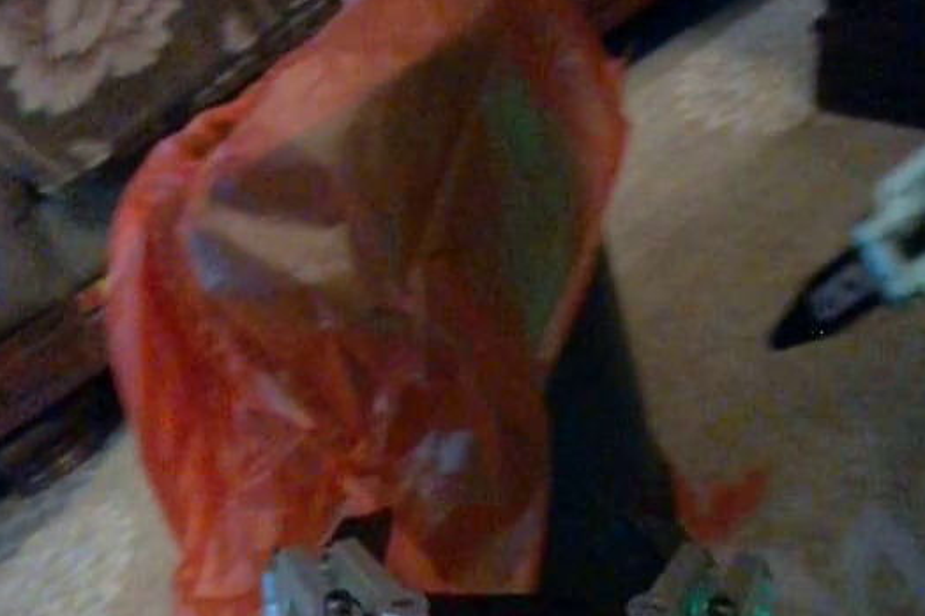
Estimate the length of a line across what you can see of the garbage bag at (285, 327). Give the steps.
True span ≈ 17.7 cm
Edges: (109, 292), (542, 378)
Apparent span = √((542 − 109)² + (378 − 292)²) = 441 px
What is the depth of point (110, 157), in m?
0.66
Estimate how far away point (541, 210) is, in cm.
22.7
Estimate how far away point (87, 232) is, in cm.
73.8
